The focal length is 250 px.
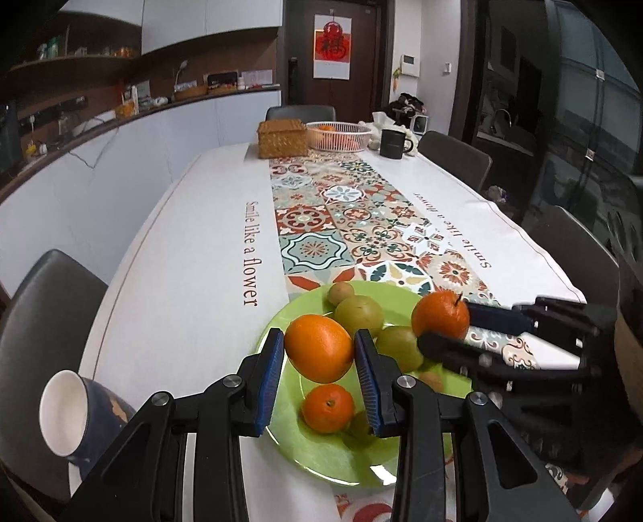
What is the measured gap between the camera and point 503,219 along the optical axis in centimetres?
49.6

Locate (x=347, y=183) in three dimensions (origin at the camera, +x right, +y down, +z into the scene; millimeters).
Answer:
(69, -215, 563)

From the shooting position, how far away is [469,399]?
0.06 m

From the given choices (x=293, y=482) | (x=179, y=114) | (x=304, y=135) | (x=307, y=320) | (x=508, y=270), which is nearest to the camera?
(x=307, y=320)

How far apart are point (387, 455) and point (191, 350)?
22.0 cm

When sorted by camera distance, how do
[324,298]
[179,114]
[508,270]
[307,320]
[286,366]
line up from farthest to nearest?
1. [179,114]
2. [508,270]
3. [324,298]
4. [286,366]
5. [307,320]

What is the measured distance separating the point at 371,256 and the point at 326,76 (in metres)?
2.17

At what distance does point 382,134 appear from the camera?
2.414 feet

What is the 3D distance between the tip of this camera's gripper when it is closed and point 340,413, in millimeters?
81

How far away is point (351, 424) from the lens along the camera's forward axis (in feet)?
0.56

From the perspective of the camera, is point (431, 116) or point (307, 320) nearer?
point (307, 320)

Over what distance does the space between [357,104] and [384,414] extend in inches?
98.45

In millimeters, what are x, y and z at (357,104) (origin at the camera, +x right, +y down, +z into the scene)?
(371, -1597, 1922)

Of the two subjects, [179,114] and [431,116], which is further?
[431,116]

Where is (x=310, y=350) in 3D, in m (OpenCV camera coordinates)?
(-0.004, 0.036, 0.110)

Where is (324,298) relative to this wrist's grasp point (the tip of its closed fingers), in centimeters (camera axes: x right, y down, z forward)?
(0.7, -0.6, 14.2)

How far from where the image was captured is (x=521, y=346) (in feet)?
0.77

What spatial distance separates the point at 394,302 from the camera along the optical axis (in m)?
0.27

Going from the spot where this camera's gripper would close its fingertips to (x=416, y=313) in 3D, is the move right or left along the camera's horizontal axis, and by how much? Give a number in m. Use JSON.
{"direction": "right", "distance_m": 0.064}

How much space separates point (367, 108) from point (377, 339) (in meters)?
2.44

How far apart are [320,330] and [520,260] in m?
0.48

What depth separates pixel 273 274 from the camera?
0.33m

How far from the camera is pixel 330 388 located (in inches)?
7.06

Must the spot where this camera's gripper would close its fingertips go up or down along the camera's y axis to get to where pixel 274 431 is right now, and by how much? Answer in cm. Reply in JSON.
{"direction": "down", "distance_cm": 9.1}

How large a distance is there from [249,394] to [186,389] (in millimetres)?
185

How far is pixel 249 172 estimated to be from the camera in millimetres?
616
